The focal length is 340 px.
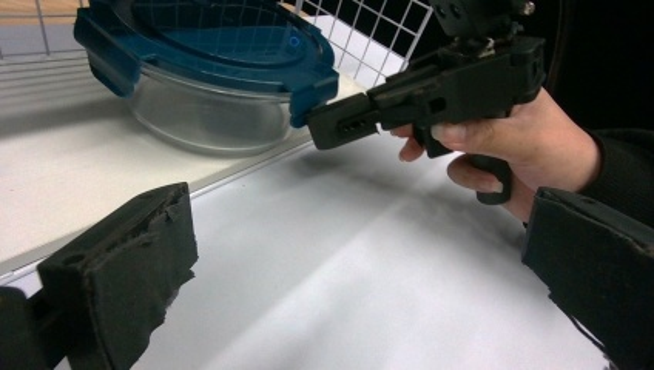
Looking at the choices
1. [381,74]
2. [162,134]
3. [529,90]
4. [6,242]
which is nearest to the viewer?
[6,242]

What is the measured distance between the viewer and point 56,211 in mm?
162

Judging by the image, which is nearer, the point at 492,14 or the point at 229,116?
the point at 492,14

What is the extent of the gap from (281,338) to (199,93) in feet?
0.457

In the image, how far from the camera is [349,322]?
18.7cm

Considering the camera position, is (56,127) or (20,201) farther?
(56,127)

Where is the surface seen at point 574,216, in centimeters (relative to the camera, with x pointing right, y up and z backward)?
(5.4, -0.7, -7.3)

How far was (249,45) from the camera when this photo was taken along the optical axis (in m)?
0.216

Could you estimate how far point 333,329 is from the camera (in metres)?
0.182

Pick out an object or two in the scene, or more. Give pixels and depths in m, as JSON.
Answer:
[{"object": "container", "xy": [209, 116], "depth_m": 0.217}]

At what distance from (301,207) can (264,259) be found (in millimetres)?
52

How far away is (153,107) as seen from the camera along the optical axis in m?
0.208

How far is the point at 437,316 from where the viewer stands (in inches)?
8.24

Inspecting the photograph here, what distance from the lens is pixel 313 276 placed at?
201 mm

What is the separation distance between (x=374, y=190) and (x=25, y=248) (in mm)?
217

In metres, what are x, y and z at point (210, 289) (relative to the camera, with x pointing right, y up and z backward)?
(-0.061, -0.054, -0.175)

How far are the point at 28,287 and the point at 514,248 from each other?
0.323 metres

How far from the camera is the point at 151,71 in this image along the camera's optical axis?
176 millimetres
